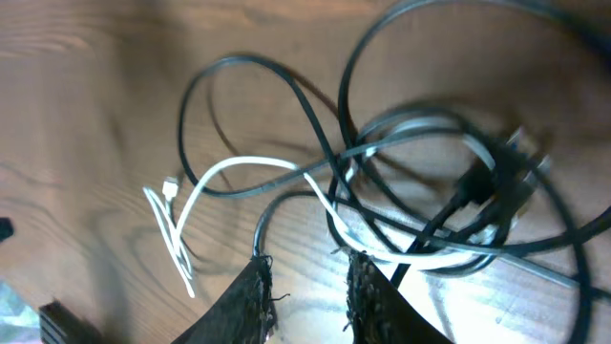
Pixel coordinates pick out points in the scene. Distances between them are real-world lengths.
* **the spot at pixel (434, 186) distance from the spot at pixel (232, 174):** 0.152 meters
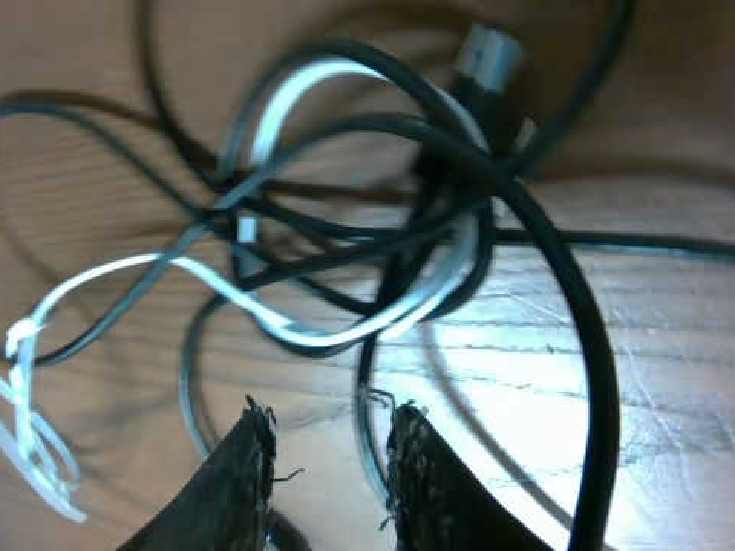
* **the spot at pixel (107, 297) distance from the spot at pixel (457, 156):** 0.156 meters
